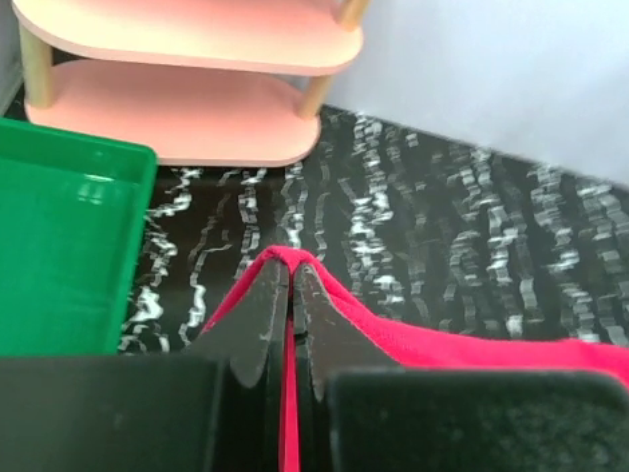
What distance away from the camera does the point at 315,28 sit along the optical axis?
619 mm

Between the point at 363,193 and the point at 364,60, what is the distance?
0.203 metres

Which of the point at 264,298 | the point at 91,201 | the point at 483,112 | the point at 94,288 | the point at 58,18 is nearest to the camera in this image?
the point at 264,298

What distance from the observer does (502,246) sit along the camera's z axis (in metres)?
0.802

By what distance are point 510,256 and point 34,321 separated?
64.4 centimetres

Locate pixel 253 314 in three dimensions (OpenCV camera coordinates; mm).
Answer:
(-12, 15, 103)

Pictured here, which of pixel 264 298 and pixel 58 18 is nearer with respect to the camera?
pixel 264 298

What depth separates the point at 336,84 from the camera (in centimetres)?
82.0

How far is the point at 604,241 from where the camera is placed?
890 millimetres

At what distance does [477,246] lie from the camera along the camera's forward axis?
78.4 centimetres

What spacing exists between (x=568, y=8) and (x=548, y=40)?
0.171 ft

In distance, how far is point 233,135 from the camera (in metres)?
0.713

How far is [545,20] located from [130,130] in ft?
1.922

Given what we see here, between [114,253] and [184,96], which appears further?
[184,96]

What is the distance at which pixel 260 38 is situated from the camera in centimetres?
57.5

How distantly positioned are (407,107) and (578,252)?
363 mm

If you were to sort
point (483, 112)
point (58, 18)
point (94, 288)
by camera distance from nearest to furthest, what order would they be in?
point (58, 18), point (94, 288), point (483, 112)

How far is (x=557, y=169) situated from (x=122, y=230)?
2.526 ft

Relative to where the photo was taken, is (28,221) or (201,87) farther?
(201,87)

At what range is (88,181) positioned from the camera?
0.627 metres

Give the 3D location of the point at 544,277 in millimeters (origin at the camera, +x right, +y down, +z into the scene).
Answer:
(344, 62, 794)

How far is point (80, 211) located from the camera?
0.602 meters

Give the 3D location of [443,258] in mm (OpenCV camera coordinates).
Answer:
(183, 32, 751)
